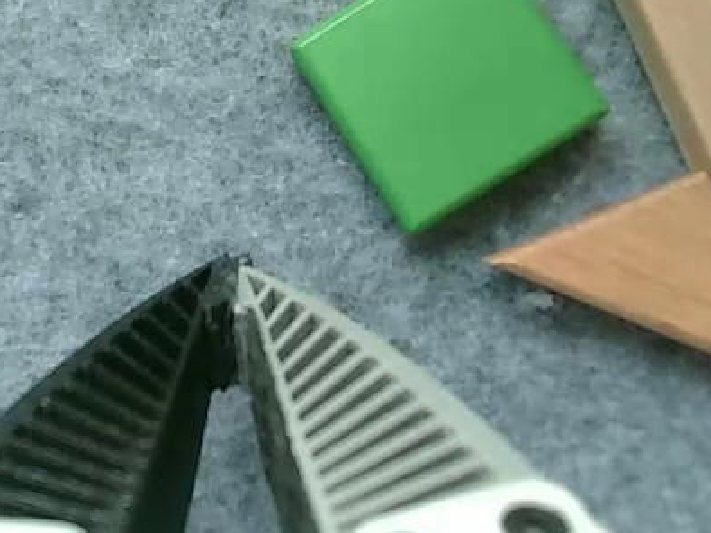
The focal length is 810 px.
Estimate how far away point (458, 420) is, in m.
0.089
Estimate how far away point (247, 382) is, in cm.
11.5
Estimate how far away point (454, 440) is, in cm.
8.6
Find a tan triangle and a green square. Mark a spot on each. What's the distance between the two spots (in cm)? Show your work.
Tan triangle: at (659, 260), depth ≈ 11.7 cm
Green square: at (447, 81), depth ≈ 12.2 cm
Difference across the image ≈ 3.9 cm
Depth difference = 12.2 − 11.7 = 0.5 cm
Distance = √(difference across the image² + depth difference²) = √(3.9² + 0.5²) = 3.9 cm
